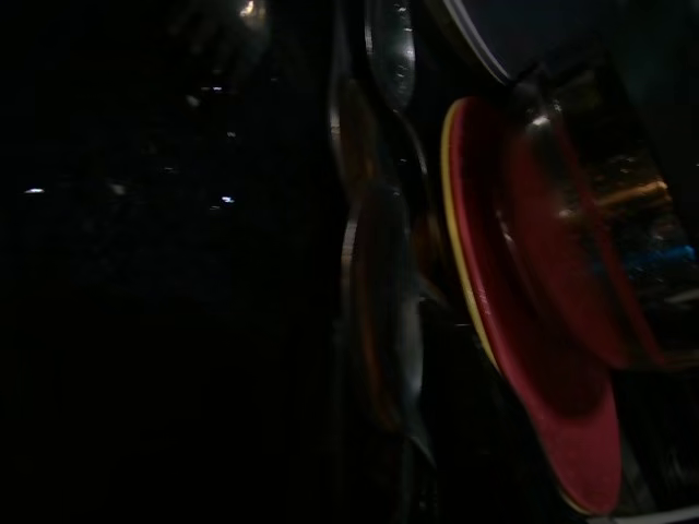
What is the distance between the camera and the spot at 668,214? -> Approx. 14.1 centimeters
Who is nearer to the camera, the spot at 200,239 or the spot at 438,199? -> The spot at 200,239
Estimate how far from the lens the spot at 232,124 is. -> Approx. 11.4 centimeters
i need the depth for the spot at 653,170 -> Approx. 12.9 centimeters
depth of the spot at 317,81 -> Approx. 14.2 centimeters
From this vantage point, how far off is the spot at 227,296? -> Approx. 9.9 centimeters
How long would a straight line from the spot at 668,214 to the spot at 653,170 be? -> Approx. 2.1 centimeters
